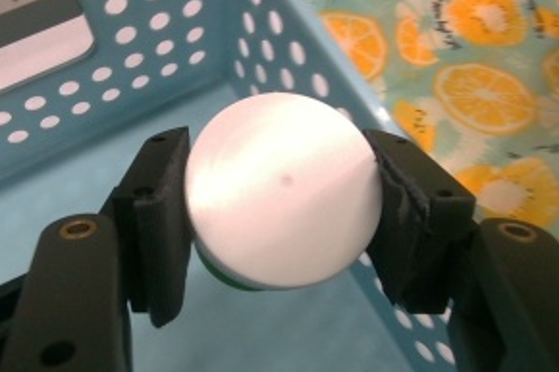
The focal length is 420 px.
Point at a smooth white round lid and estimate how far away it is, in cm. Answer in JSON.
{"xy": [284, 191], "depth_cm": 7.5}
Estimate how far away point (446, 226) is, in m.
0.069
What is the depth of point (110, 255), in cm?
6.6
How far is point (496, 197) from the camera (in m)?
0.191
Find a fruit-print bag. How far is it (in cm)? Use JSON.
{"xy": [504, 56], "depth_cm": 23.7}
